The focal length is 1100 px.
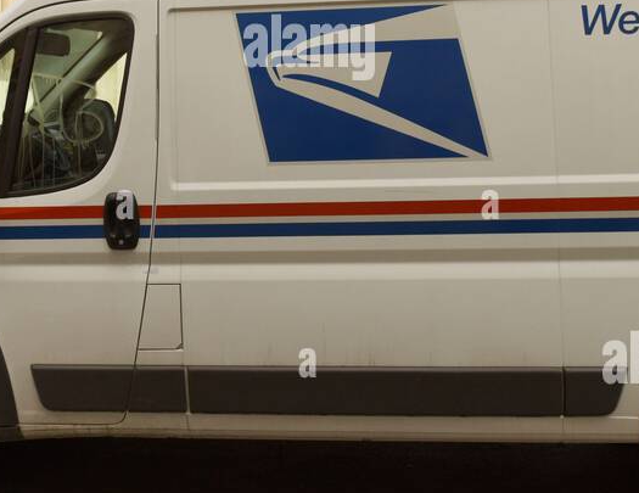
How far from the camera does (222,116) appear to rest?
4628mm

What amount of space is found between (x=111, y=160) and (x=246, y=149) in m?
0.59

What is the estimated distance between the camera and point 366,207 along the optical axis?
4.54m

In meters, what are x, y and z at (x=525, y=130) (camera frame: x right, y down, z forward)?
(0.84, -0.47, 4.47)

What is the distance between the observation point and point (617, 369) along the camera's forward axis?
178 inches

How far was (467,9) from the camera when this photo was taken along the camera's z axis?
4.47m

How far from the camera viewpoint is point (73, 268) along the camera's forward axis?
474 cm

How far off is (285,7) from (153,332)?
58.2 inches

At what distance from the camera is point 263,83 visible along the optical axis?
15.1ft

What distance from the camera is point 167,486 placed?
215 inches

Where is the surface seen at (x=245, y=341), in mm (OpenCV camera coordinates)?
(-310, 389, 4695)

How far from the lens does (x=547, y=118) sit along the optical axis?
445 centimetres

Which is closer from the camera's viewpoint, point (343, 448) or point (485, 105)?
point (485, 105)

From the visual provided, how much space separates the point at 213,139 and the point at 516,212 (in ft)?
4.24

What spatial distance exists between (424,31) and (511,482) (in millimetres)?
2339

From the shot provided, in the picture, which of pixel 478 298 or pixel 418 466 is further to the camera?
pixel 418 466

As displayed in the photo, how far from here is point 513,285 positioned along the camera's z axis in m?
4.53

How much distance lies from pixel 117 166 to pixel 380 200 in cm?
113

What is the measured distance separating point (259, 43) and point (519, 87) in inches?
43.0

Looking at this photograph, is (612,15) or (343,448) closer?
(612,15)

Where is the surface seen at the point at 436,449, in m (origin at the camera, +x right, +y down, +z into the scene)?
(0.63, 1.08, 6.14)
